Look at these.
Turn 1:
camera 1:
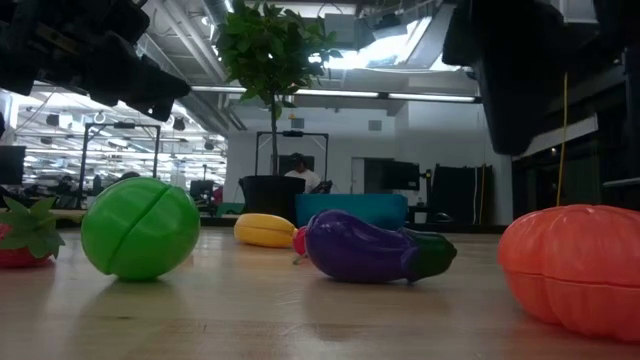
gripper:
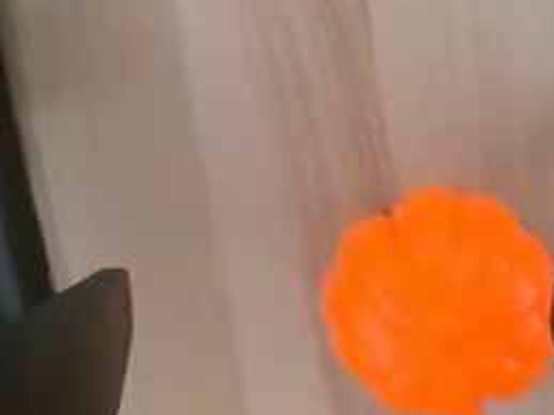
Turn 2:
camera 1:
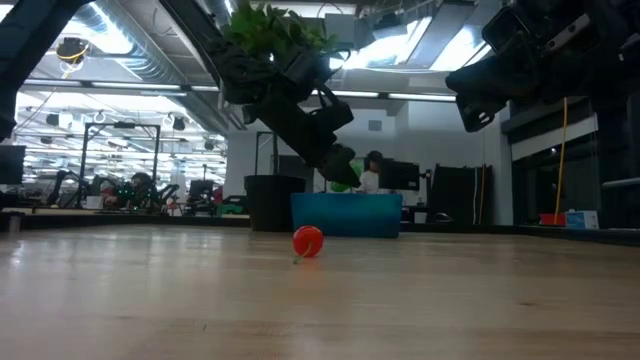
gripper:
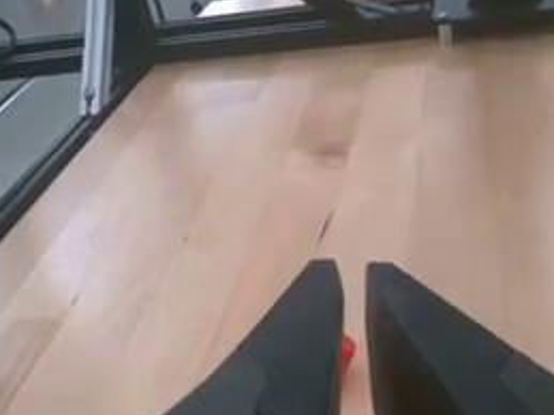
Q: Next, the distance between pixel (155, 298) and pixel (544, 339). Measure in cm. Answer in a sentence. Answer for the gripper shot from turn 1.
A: The straight-line distance between pixel (155, 298) and pixel (544, 339) is 10.0 centimeters.
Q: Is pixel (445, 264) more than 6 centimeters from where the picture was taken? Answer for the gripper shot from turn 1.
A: yes
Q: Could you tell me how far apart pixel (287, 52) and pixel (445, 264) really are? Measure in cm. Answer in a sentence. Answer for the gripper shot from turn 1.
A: A straight line from pixel (287, 52) to pixel (445, 264) would be 6.5 centimeters long.
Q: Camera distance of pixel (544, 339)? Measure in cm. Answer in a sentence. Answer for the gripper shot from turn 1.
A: The z-distance from the camera to pixel (544, 339) is 13.9 centimeters.
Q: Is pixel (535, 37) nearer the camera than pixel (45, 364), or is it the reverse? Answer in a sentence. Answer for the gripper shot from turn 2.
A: Of pixel (535, 37) and pixel (45, 364), the camera is closer to pixel (45, 364).
